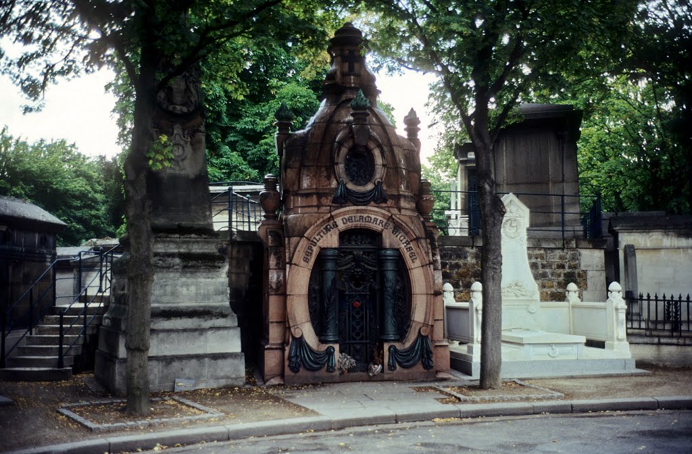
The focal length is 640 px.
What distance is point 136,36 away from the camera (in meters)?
8.42

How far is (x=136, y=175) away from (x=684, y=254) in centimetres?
1460

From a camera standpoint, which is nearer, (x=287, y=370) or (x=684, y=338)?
(x=287, y=370)

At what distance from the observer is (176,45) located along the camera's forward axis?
870 cm

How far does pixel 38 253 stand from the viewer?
24.1 m

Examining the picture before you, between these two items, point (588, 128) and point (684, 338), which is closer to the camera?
point (684, 338)

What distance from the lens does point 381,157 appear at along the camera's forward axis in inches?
466

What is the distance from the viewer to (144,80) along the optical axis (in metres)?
8.85

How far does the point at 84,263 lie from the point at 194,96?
39.4 feet

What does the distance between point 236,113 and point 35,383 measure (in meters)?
18.1

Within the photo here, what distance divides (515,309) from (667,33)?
39.4 ft

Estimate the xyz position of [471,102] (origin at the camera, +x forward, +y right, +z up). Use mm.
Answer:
(12617, 2467, 2453)

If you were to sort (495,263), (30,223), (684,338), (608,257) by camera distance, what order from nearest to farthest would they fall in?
(495,263)
(684,338)
(608,257)
(30,223)

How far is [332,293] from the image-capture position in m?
11.5

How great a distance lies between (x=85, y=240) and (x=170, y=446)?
3553 centimetres

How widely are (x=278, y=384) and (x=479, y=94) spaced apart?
6090 mm

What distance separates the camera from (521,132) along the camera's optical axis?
19891mm

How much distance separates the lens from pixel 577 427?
8.11 meters

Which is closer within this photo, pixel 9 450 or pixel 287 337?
pixel 9 450

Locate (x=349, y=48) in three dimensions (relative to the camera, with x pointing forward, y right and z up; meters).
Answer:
(12.66, 0.06, 3.53)

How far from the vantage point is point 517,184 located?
19.7 meters

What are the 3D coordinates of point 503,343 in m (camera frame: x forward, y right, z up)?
(12.99, 3.20, -2.36)

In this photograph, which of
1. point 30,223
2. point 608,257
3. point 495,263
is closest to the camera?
point 495,263
